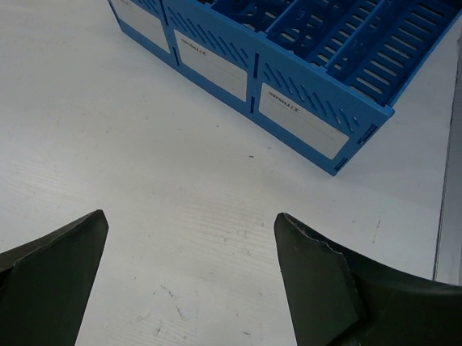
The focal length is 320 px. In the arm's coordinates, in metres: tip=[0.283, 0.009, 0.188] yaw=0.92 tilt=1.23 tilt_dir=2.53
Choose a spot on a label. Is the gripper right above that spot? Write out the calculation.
Label: at (294, 118)
Going straight down, the gripper lands at: (211, 259)
Error right in the image ≈ 0.077 m
Error up in the image ≈ 0.118 m
Image right, in the arm's axes = (cos(yaw), sin(yaw)) = (cos(0.92), sin(0.92)) = (0.606, 0.796)
Image up, in the arm's axes = (-sin(yaw), cos(yaw)) = (-0.796, 0.606)
Move = error right × image right + error up × image up = 0.077 × (0.606, 0.796) + 0.118 × (-0.796, 0.606) = (-0.047, 0.133) m
Target = tip + move = (0.283, 0.009) + (-0.047, 0.133) = (0.236, 0.142) m
Length of the move = √((-0.047)² + 0.133²) = 0.141 m
Lined up (within 0.02 m)? 0.141 ≥ 0.02, so no
